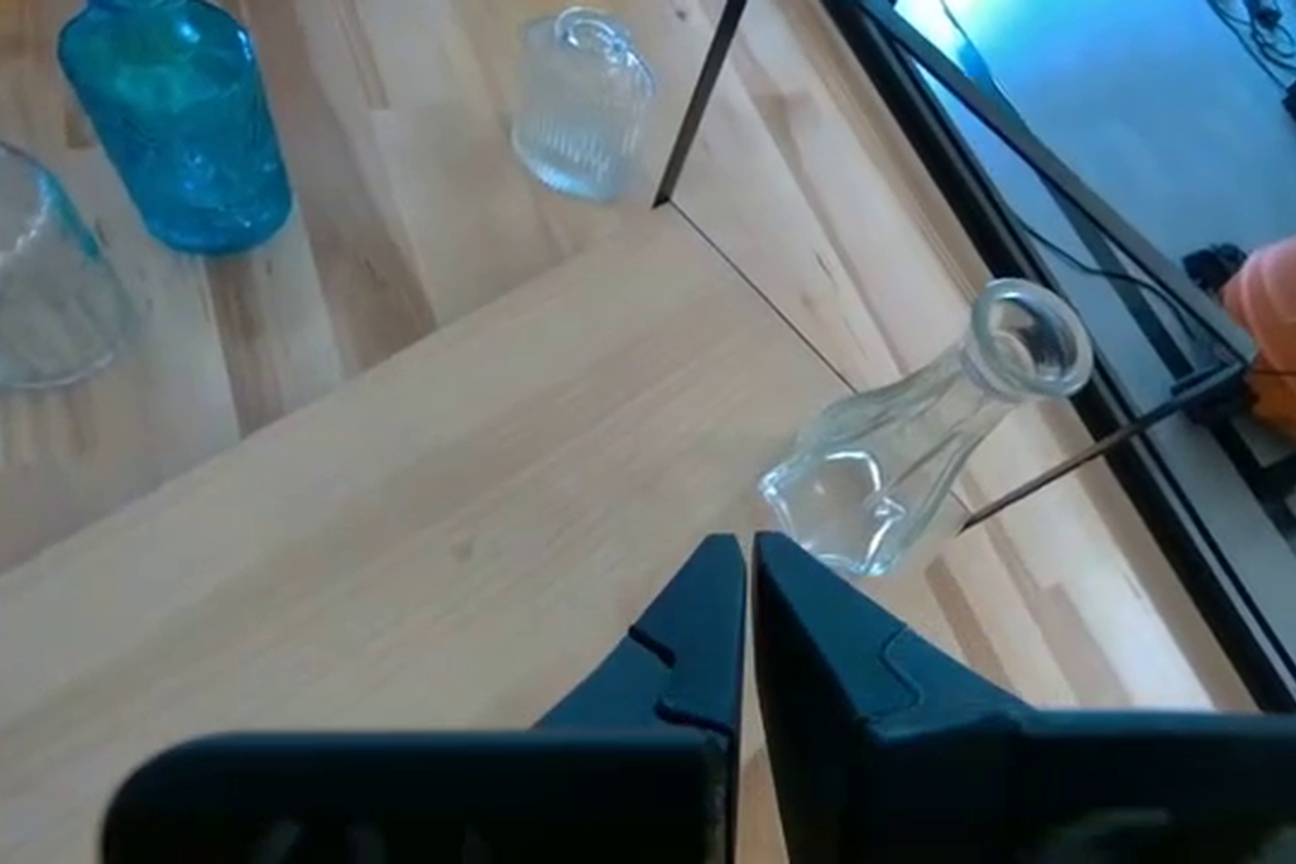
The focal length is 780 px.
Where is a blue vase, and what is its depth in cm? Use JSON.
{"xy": [159, 61], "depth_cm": 27.6}
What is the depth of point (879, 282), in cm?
44.0
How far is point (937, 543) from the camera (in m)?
0.32
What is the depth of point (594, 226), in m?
0.41
